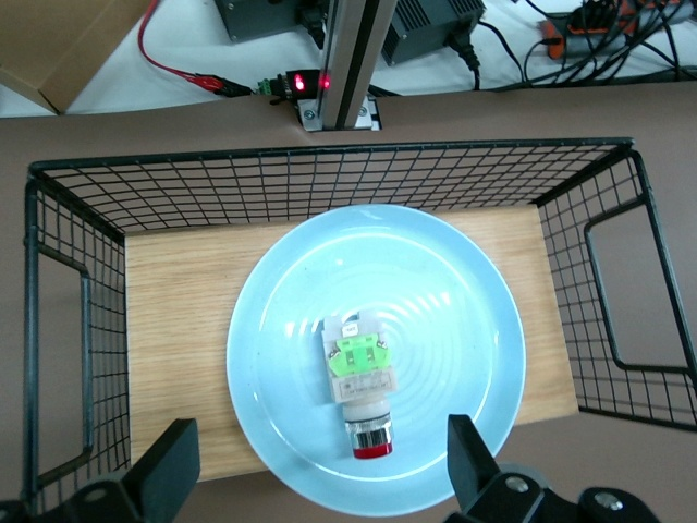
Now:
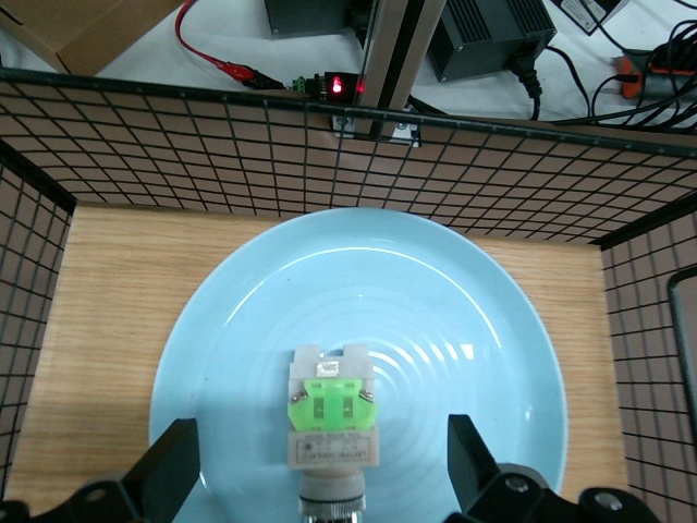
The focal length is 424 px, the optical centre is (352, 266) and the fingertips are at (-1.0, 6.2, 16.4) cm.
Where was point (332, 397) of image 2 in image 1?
[358, 349]
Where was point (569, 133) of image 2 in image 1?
[499, 140]
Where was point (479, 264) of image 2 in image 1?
[448, 235]
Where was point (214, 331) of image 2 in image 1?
[257, 317]
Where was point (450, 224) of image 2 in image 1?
[421, 206]
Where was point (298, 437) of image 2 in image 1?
[340, 380]
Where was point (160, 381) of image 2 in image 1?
[229, 360]
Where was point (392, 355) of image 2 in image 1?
[393, 312]
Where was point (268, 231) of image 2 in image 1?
[285, 236]
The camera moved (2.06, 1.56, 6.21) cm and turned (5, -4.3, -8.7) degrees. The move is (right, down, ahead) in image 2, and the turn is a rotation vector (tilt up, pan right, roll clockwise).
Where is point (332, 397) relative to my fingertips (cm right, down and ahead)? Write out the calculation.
Match in image 1: (358, 349)
Lens distortion: small
Corrected for the turn = (358, 349) rotated by (-5, 4.3, 8.7) degrees = (374, 391)
Parallax in x = 374 − 332 = 42 px
Pixels from centre = 374 − 352 = 22 px
Depth = (focal length × move right − pixels from centre × move ahead) / parallax = (424 × 2.06 − 22 × 6.21) / 42 = (873.44 − 136.62) / 42 = 736.82 / 42 = 17.5 cm
Right of the camera = (x − centre x) × depth / focal length = (332 − 352) × 17.5 / 424 = -0.8 cm
Down from the camera = (y − centre y) × depth / focal length = (397 − 266) × 17.5 / 424 = 5.4 cm
Offset = (right, down, depth) − fingertips = (-0.8, 5.4, 17.5) − (-1.0, 6.2, 16.4) = (0.2, -0.8, 1.1) cm
Is that point where the fingertips would close? maybe
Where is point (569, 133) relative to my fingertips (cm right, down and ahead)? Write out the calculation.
Match in image 1: (499, 140)
Lens distortion: small
Corrected for the turn = (499, 140) rotated by (-5, 4.3, 8.7) degrees = (547, 202)
Parallax in y = 202 − 133 = 69 px
Pixels from centre = 202 − 266 = -64 px
Depth = (focal length × move down − pixels from centre × move ahead) / parallax = (424 × 1.56 − (-64) × 6.21) / 69 = (661.44 − (-397.44)) / 69 = 1058.88 / 69 = 15.3 cm
Right of the camera = (x − centre x) × depth / focal length = (569 − 352) × 15.3 / 424 = 7.8 cm
Down from the camera = (y − centre y) × depth / focal length = (133 − 266) × 15.3 / 424 = -4.8 cm
Offset = (right, down, depth) − fingertips = (7.8, -4.8, 15.3) − (-1.0, 6.2, 16.4) = (8.8, -11.0, -1.1) cm
Is that point where the fingertips would close? no
